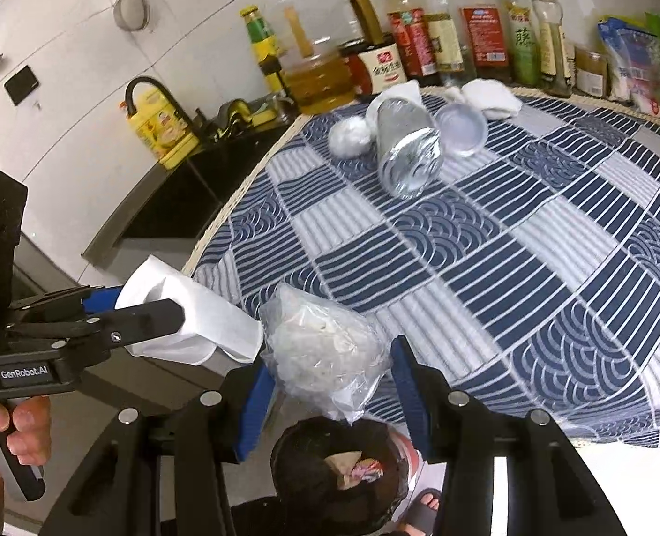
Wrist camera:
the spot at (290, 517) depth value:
36 centimetres
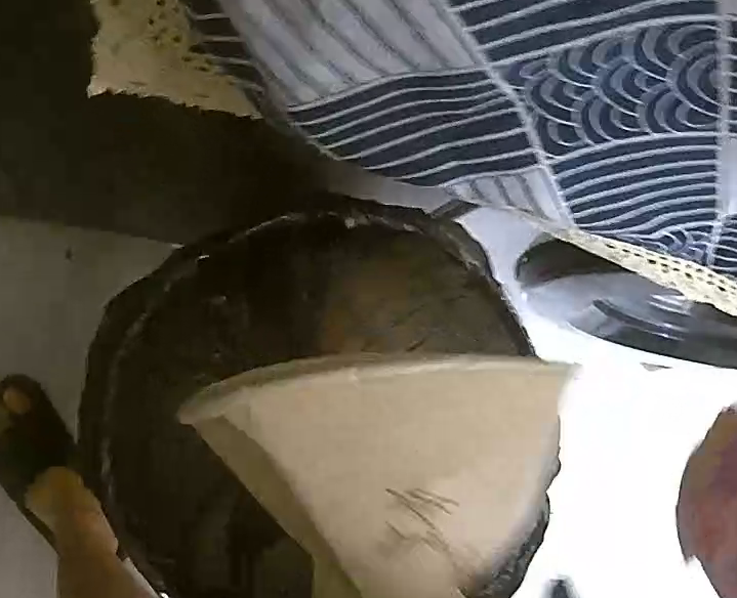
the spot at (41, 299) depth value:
74 centimetres
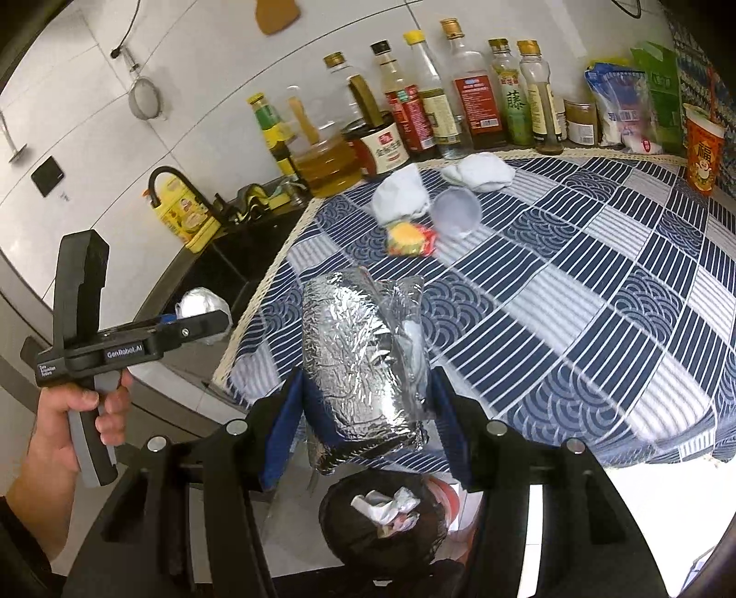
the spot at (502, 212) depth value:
31 centimetres
